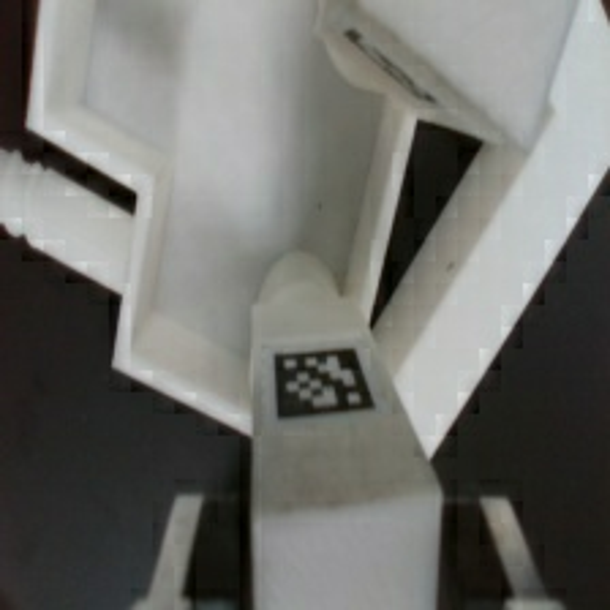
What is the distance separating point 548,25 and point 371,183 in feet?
0.276

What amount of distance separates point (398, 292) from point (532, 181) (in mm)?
49

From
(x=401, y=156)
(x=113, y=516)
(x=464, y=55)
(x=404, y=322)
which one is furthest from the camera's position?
(x=113, y=516)

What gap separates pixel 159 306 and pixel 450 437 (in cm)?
11.7

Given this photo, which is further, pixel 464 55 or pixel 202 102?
pixel 202 102

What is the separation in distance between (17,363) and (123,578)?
0.062m

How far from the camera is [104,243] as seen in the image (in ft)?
0.422

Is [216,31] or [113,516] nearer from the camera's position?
[216,31]

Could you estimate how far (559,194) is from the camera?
0.131m

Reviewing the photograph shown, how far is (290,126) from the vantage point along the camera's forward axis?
0.149 m

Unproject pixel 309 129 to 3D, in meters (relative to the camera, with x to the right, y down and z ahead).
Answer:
(0.000, -0.033, 0.149)

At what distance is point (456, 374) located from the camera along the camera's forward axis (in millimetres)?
138

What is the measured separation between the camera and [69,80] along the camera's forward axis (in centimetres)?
13.1

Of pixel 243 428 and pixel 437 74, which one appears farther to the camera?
pixel 243 428

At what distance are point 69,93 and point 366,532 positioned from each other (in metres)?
0.119

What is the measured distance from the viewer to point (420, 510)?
0.066 metres

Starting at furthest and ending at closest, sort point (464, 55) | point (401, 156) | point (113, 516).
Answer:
1. point (113, 516)
2. point (401, 156)
3. point (464, 55)

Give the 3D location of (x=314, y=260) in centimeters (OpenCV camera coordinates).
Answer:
(0.2, -0.8, 15.4)

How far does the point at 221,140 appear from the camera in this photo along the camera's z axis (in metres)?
0.148

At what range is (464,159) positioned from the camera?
158mm

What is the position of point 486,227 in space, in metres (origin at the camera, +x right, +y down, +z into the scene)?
(0.054, -0.013, 0.133)

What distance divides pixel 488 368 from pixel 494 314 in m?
0.040

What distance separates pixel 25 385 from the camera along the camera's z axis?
15.9cm
